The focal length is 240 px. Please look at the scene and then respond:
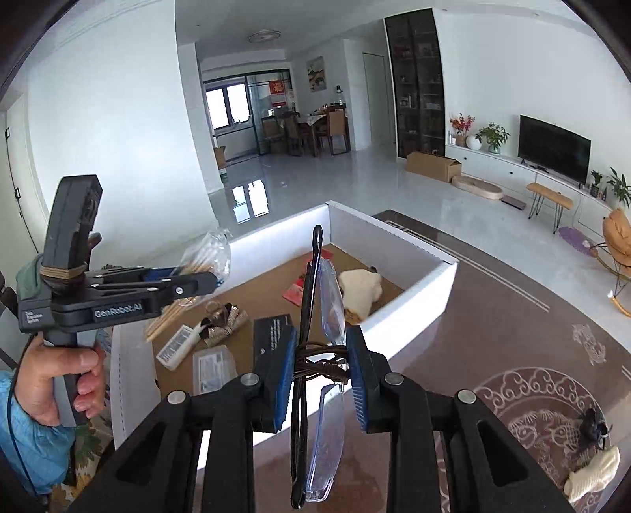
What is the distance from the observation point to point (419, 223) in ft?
1.951

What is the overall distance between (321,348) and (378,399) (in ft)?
0.138

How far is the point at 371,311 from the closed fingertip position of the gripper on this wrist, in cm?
25.4

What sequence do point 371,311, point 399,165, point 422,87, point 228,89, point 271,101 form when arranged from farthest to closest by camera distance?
point 271,101, point 228,89, point 399,165, point 422,87, point 371,311

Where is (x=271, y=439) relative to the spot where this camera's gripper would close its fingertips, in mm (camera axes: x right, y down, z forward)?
(-59, 165, 102)

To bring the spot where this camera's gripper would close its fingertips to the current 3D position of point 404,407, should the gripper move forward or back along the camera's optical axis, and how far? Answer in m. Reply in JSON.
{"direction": "back", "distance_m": 0.071}

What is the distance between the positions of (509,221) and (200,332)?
7.283ft

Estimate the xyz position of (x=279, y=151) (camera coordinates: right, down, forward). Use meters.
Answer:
(-0.848, -2.435, 4.593)

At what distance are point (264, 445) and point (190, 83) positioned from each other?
3.597 m

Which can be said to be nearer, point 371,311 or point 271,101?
point 371,311

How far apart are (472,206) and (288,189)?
1935 millimetres

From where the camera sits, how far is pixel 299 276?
1.442 feet

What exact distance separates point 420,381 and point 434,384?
0.020 metres

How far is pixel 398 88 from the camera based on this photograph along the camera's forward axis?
8.196ft

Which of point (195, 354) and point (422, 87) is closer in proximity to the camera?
point (195, 354)

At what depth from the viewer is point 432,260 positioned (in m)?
0.316

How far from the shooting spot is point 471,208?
1.801 meters

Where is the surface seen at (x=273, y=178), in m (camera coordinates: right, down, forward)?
(-0.628, -1.219, 3.101)

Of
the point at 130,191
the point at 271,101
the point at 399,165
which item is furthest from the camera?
the point at 271,101

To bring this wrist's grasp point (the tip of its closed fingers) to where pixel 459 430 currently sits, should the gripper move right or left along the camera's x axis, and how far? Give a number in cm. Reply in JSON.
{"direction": "right", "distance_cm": 3.8}

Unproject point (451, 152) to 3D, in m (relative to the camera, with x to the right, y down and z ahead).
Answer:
(1.577, -1.383, 2.346)

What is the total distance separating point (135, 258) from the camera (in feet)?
5.381

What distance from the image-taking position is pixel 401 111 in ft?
8.792

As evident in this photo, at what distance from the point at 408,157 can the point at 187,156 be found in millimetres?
2415

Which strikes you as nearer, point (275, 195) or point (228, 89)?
point (275, 195)

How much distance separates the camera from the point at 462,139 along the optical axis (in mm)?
2217

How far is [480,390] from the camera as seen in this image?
0.770 ft
